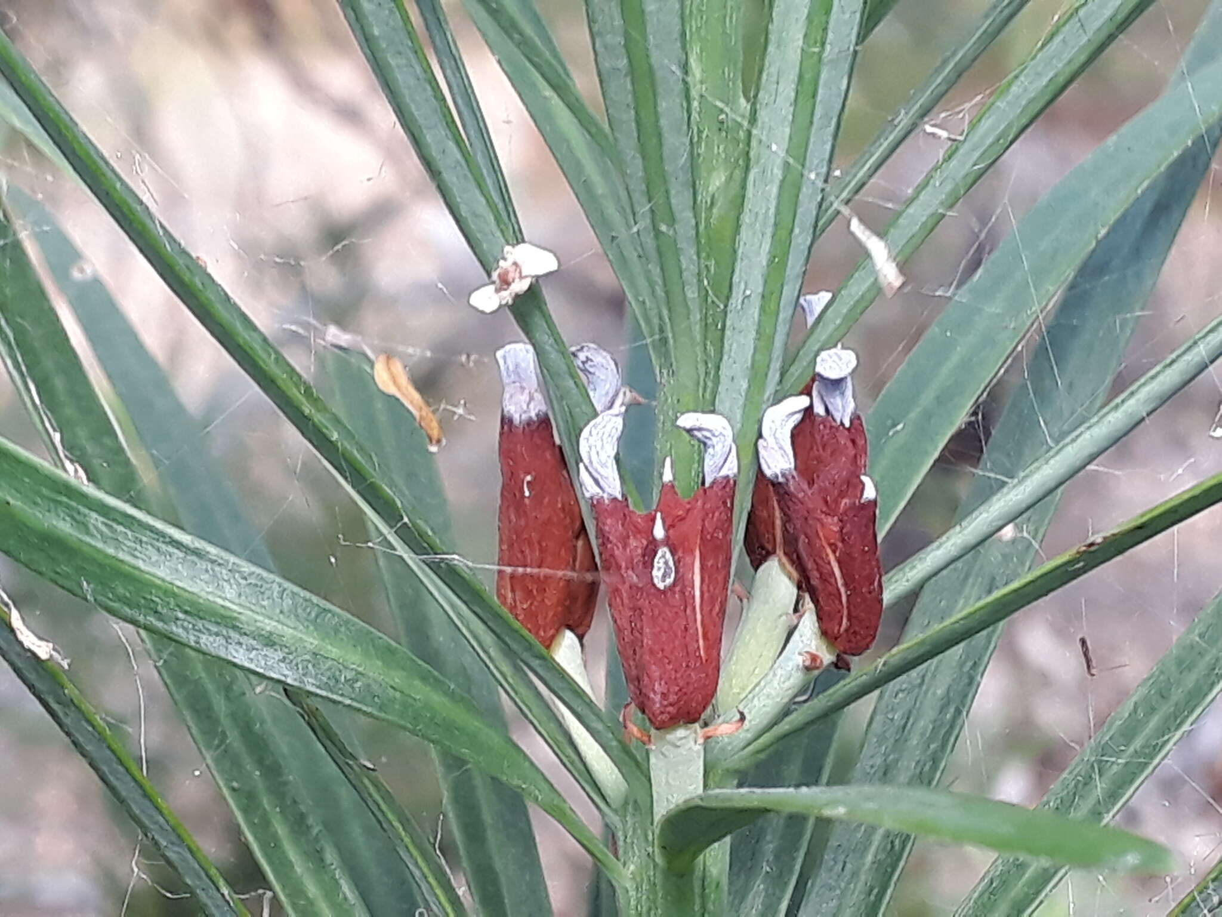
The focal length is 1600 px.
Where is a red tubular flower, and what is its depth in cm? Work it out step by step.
Pixel: (666, 569)
Opposite edges: (620, 402), (676, 723)
Apparent size = sqrt((676 - 620)**2 + (723 - 402)**2) = 326 px
Physical size ~ 1.6 cm
Depth = focal length * physical size / apparent size = 1600 * 1.6 / 326 = 7.9 cm
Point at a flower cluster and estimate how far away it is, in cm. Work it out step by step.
Pixel: (679, 528)
Opposite edges: (500, 532), (874, 521)
Apparent size = sqrt((874 - 500)**2 + (532 - 521)**2) = 374 px
Physical size ~ 2.0 cm
Depth = focal length * physical size / apparent size = 1600 * 2.0 / 374 = 8.6 cm
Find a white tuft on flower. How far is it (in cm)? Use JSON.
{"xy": [601, 455], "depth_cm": 8.0}
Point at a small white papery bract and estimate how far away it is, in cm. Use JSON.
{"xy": [514, 275], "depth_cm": 8.0}
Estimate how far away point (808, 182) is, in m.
0.082
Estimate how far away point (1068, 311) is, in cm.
11.4
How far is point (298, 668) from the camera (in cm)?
7.7
